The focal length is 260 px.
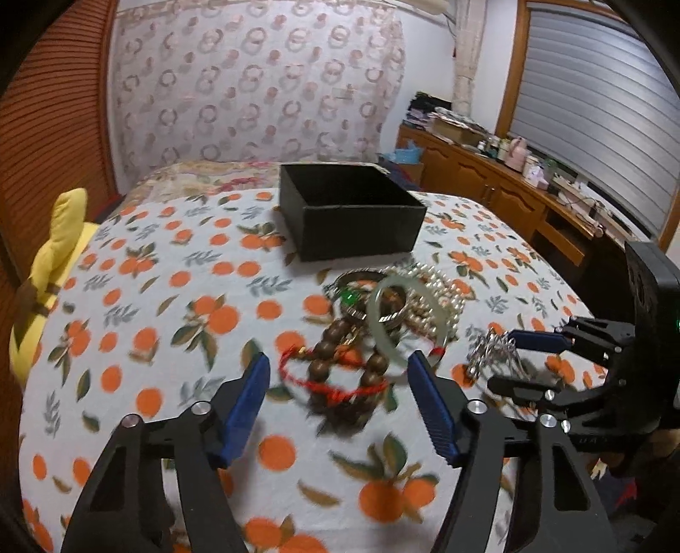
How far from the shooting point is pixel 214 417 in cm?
6.9

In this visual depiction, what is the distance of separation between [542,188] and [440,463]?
162.1cm

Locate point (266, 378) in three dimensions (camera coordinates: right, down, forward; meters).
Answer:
(-0.034, 0.041, 0.113)

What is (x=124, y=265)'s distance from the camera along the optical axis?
7.99 inches

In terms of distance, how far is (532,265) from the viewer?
0.33 meters

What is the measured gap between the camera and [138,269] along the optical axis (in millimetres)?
203

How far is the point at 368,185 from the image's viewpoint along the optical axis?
33.3 centimetres

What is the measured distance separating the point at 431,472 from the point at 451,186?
183.7 centimetres

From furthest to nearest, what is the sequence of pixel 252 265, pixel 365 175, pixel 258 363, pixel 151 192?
pixel 151 192 > pixel 365 175 > pixel 252 265 > pixel 258 363

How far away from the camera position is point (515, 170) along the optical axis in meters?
1.32

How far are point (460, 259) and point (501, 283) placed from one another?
60 mm

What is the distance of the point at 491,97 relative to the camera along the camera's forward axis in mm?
1390

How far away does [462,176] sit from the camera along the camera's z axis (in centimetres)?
148.9

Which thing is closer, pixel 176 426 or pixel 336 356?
pixel 176 426

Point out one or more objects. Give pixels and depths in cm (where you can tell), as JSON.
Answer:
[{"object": "yellow plush toy", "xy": [46, 272]}, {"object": "black box", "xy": [352, 212], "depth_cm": 21.9}, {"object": "wooden beads", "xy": [340, 374], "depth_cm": 16.5}, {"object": "cluttered wooden dresser", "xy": [510, 191], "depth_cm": 117.7}]

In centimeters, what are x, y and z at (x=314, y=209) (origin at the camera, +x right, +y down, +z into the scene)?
(-2.1, -6.5, 20.5)

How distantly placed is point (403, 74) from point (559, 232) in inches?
70.07

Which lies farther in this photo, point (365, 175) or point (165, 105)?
point (165, 105)
